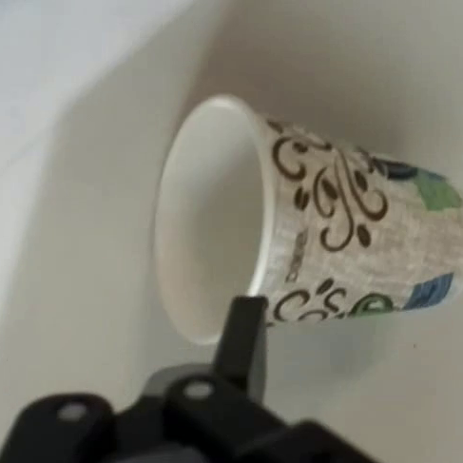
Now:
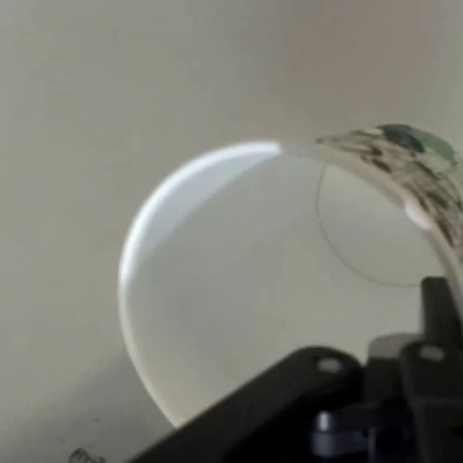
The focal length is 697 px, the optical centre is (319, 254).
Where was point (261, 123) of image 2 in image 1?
hidden
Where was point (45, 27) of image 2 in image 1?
[96, 173]
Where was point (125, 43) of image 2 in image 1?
[169, 160]
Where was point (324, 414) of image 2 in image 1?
on the gripper
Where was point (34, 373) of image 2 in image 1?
hidden
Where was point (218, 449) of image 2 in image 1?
on the gripper
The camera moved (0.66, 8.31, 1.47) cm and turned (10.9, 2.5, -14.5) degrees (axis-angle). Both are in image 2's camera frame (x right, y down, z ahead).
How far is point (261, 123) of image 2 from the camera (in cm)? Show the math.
In image 1: hidden, so can't triangulate
Estimated depth: about 30.4 cm
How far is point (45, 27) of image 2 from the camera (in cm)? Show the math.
In image 1: (96, 173)
Lens distortion: small
Corrected for the turn = (96, 173) rotated by (-10.9, -2.5, 14.5) degrees = (76, 247)
Parallax in y = 247 - 27 = 220 px
Pixels from centre = 247 - 254 = -7 px
Depth = (focal length * move down - pixels from centre * move ahead) / parallax = (697 * 8.31 - (-7) * 1.47) / 220 = (5792.07 - (-10.29)) / 220 = 5802.36 / 220 = 26.4 cm
